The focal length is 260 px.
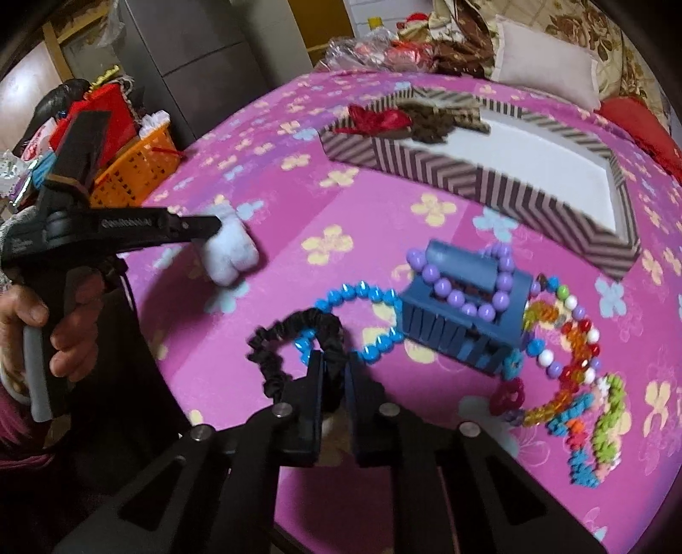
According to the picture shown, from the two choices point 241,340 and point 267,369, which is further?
point 241,340

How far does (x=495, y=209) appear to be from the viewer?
17.2 centimetres

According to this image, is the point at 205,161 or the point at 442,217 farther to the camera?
the point at 205,161

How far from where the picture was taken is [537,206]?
136mm

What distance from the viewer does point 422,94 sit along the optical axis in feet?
1.021

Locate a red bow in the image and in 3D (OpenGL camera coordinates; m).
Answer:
(375, 117), at (0.057, 0.212, -0.263)

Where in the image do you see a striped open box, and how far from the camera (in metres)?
(426, 162), 0.189 metres

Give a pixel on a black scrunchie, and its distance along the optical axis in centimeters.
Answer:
(273, 354), 15.3 centimeters

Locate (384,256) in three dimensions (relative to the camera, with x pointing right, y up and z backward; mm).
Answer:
(39, 25, -179)

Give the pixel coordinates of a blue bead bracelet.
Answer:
(362, 294)

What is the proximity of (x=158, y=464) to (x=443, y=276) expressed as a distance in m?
0.143

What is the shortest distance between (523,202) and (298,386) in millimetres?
192

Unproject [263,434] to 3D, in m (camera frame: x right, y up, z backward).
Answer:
(-0.018, -0.040, -0.064)

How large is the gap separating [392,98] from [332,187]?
0.684ft

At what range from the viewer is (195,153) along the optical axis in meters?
0.518

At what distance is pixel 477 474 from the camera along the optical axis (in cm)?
4.4

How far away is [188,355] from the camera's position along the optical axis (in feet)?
0.579

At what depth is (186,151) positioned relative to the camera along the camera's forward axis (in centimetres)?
57.4

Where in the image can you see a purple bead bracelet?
(460, 294)

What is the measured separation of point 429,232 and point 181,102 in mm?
1331

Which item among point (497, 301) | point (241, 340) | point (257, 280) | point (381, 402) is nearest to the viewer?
point (381, 402)

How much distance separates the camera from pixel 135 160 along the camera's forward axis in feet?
1.280
